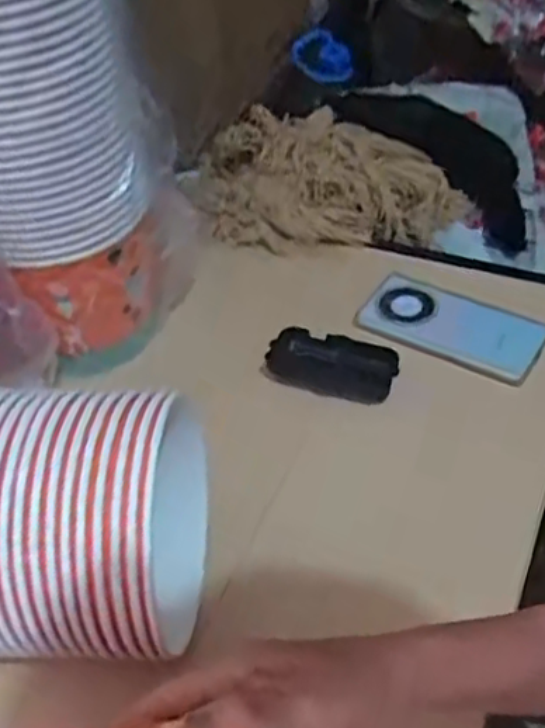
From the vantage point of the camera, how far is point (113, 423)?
1.635 feet

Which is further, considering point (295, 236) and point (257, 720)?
point (295, 236)

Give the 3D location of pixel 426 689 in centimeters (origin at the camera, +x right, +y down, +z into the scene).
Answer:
(8.1, 17.1, 40.6)

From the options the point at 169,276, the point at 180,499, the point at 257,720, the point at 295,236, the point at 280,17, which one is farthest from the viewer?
the point at 280,17

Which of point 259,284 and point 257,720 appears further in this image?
point 259,284

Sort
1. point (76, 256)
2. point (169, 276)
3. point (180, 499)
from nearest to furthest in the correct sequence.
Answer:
point (180, 499), point (76, 256), point (169, 276)

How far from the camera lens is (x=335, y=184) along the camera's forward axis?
2.665ft

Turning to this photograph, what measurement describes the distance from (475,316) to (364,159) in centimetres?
21.8

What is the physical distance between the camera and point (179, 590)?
547 millimetres

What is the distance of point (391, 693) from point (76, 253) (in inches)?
15.35

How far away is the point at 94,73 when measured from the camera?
541 millimetres

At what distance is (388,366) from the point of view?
66.6 cm

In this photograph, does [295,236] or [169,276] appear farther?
[295,236]

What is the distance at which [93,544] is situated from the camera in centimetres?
51.2

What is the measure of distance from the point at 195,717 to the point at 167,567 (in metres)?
0.20

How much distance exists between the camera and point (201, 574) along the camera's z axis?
21.60 inches

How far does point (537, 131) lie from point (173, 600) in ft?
2.95

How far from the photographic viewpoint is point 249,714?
1.176ft

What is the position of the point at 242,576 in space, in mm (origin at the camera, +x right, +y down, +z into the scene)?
(-21, 148, 552)

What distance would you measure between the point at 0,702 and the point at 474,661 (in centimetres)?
34.5

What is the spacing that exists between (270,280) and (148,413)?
337 mm

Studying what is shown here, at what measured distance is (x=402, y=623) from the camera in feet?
1.78

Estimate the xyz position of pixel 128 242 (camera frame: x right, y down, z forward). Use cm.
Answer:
(-11.1, -9.3, 64.4)
